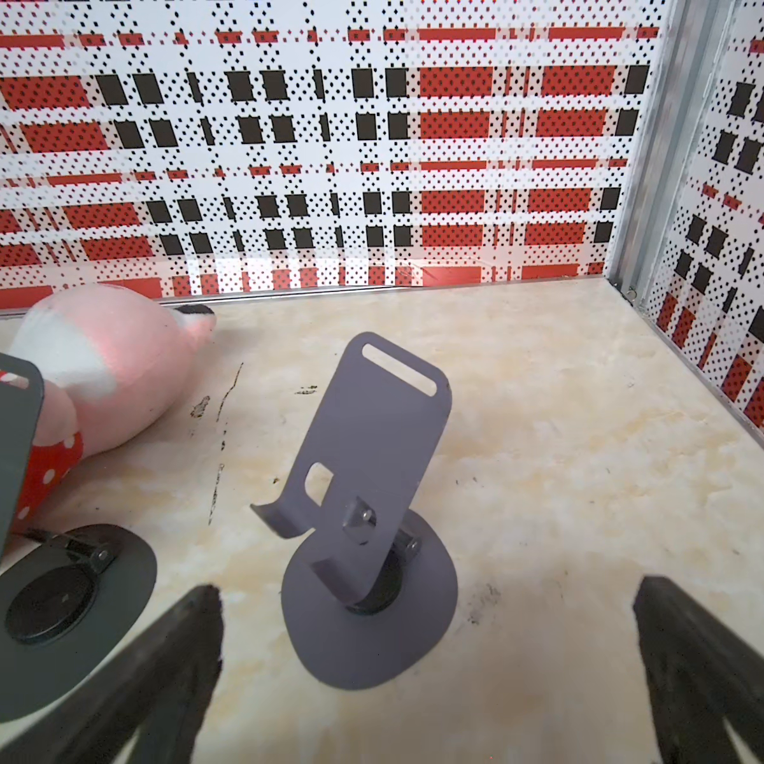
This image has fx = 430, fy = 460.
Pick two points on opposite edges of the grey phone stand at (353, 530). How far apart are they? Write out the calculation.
Real size ≈ 13.6 cm
Edge pixels: (348, 345), (359, 688)
Apparent size = √((359 − 348)² + (688 − 345)²) = 343 px
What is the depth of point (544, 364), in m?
0.346
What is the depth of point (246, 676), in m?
0.182
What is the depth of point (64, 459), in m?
0.236
